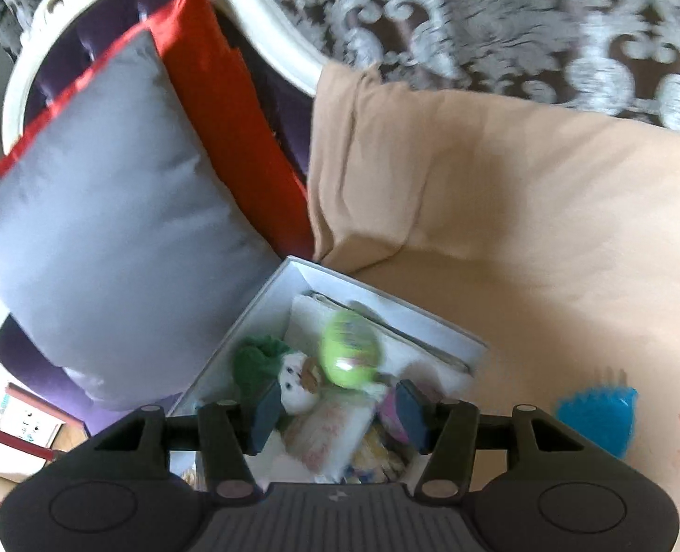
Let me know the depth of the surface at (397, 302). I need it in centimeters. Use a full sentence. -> The surface at (397, 302) has a depth from the camera of 27.9 cm.
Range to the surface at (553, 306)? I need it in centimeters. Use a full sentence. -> Measured from the camera, the surface at (553, 306) is 32.5 cm away.
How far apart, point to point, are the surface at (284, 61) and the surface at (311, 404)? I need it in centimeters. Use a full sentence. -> The surface at (311, 404) lies at a distance from the surface at (284, 61) of about 40.8 cm.
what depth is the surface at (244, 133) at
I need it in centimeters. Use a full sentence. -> The surface at (244, 133) appears at a camera distance of 36.5 cm.
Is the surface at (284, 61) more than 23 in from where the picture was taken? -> No.
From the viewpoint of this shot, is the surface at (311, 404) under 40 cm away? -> Yes.
